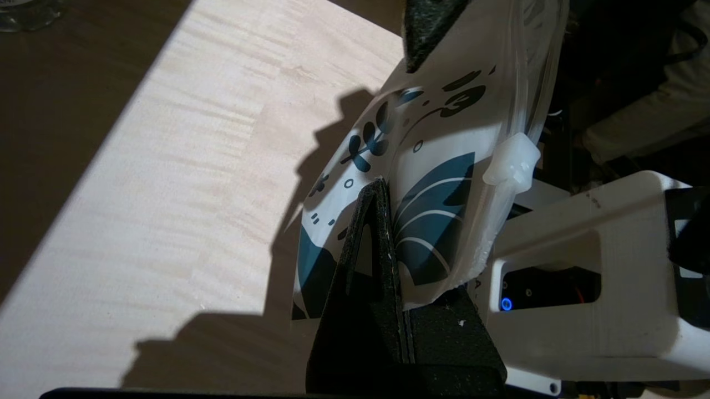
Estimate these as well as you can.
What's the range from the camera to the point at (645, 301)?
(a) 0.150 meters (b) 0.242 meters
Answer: (b) 0.242 meters
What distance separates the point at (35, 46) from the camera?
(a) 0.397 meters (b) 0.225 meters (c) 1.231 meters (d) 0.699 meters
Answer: (b) 0.225 meters
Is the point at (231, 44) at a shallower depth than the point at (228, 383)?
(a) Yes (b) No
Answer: (b) No
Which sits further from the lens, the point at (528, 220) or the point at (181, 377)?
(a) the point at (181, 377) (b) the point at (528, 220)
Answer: (b) the point at (528, 220)
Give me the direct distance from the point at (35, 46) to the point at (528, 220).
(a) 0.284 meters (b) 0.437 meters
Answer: (b) 0.437 meters
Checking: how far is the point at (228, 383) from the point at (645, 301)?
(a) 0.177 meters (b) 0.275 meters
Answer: (b) 0.275 meters
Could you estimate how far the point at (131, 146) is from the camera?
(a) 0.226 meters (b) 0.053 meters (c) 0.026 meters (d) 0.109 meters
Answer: (a) 0.226 meters
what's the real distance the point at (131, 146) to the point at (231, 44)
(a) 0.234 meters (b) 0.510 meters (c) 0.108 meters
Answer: (c) 0.108 meters
